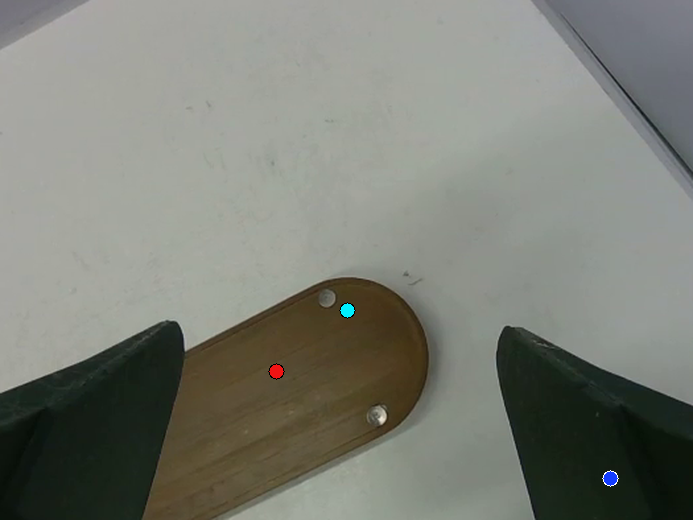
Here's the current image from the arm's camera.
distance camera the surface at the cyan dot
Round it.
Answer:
32 cm.
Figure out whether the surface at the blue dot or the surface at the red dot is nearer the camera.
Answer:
The surface at the blue dot.
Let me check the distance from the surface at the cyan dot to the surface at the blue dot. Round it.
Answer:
24 cm.
